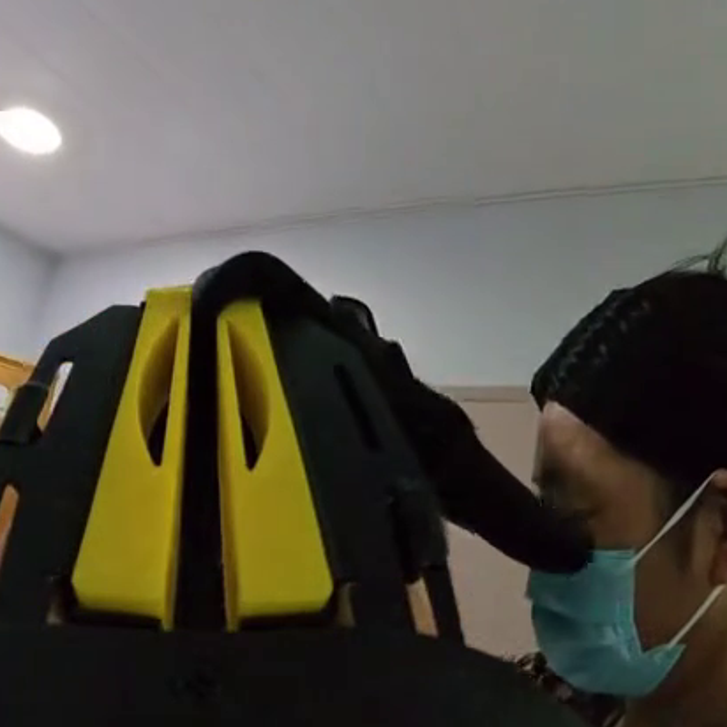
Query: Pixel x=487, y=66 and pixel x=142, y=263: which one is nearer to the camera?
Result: Pixel x=487, y=66
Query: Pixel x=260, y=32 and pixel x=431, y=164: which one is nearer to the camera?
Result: Pixel x=260, y=32
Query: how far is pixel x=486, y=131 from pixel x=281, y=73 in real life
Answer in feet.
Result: 3.7 ft
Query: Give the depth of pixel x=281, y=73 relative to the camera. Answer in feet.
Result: 7.4 ft
